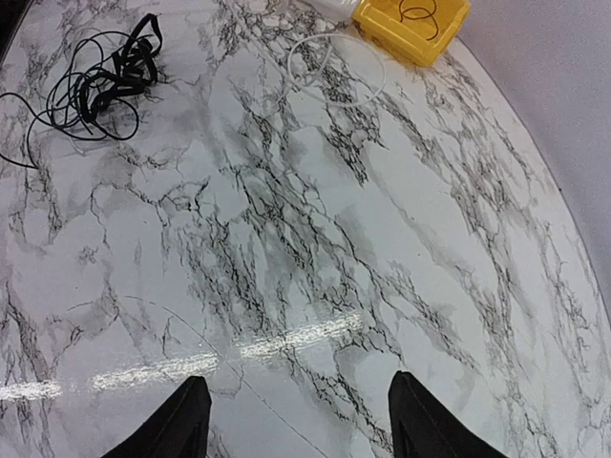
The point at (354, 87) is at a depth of 34cm.
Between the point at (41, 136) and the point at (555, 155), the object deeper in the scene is the point at (555, 155).
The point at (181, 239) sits 24cm from the camera.
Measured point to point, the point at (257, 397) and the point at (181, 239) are 13cm apart.
